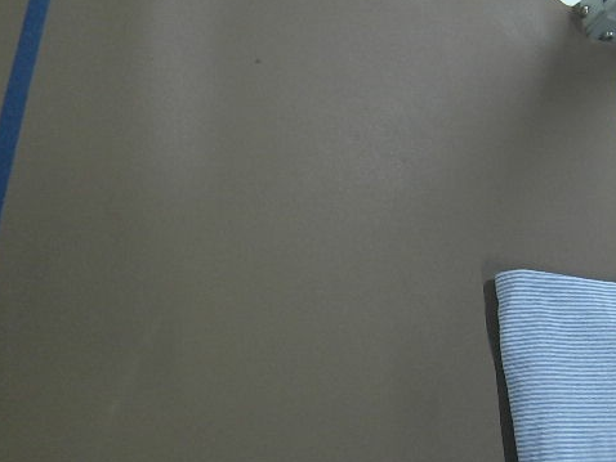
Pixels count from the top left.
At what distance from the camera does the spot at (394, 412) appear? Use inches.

It's about 12 inches away.

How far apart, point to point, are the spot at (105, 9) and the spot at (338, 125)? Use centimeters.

Straight line: 14 centimeters.

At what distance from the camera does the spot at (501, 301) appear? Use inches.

It's about 13 inches away.

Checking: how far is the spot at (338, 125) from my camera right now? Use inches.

14 inches.

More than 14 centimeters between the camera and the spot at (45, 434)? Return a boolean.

true

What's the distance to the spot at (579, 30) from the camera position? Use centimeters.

I'd say 45 centimeters.

